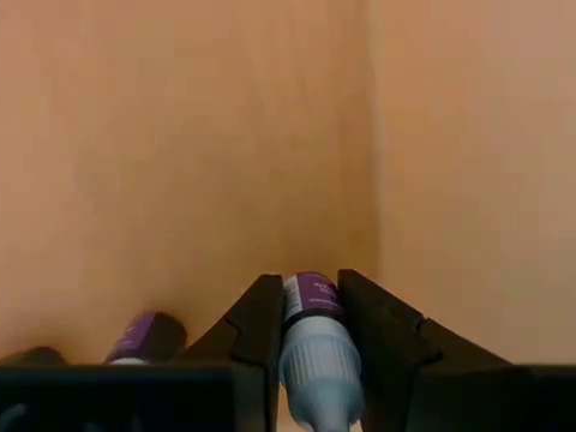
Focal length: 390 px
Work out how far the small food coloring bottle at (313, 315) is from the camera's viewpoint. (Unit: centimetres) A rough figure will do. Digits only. 8
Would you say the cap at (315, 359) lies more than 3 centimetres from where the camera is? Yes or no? yes
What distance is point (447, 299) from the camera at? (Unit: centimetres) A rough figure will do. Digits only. 12
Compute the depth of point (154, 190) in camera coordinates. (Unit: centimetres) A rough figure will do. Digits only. 11
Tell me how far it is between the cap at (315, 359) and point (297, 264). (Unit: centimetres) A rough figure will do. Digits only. 4
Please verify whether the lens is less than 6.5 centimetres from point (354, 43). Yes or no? no
